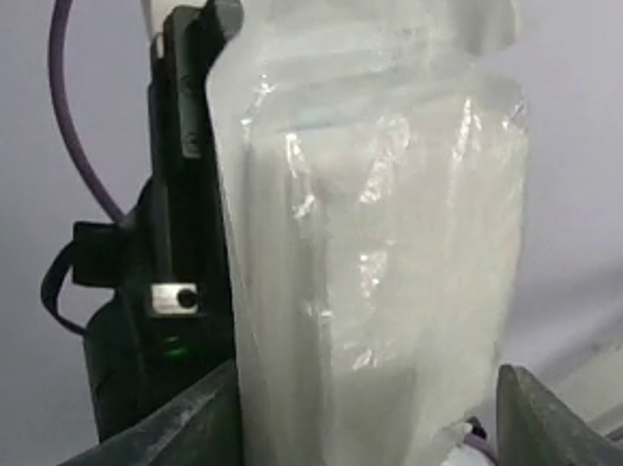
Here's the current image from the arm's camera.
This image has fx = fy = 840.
What depth would a depth sensor at the camera report for the spot at pixel (22, 413)? Roughly is fine. Tell me briefly. Answer: Depth: 76 cm.
What depth would a depth sensor at the camera report for the spot at pixel (151, 366)? Roughly is fine. Tell me briefly. Answer: Depth: 34 cm.
What depth would a depth sensor at the camera report for the spot at pixel (29, 228)? Roughly is fine. Tell me briefly. Answer: Depth: 72 cm.
What depth would a depth sensor at the camera report for the spot at pixel (619, 33)? Roughly is fine. Tell me briefly. Answer: Depth: 79 cm.
What depth would a depth sensor at the camera report for the spot at pixel (538, 434)? Roughly is fine. Tell me briefly. Answer: Depth: 11 cm.
What depth would a depth sensor at the camera report for the spot at pixel (602, 228)? Roughly is fine. Tell me briefly. Answer: Depth: 86 cm.
How far does the spot at pixel (619, 33) sit from the spot at pixel (602, 228)? Roughly is fine. Tell me briefly. Answer: Roughly 20 cm.
